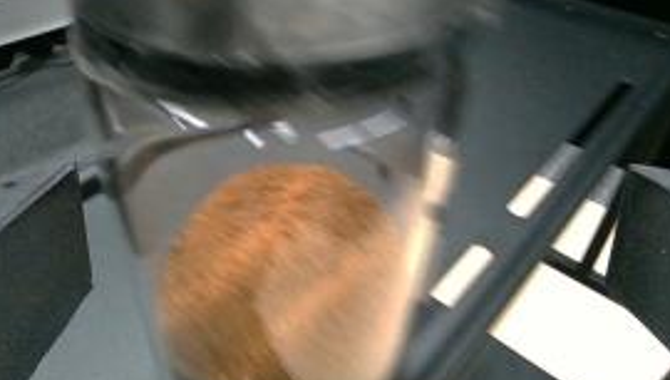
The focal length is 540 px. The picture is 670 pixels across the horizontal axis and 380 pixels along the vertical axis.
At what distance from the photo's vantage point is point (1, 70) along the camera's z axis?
6.292ft

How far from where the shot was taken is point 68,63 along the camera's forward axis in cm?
199.1

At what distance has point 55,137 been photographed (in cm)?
164.5

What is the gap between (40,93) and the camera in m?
1.825

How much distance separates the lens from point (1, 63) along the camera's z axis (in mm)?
1914
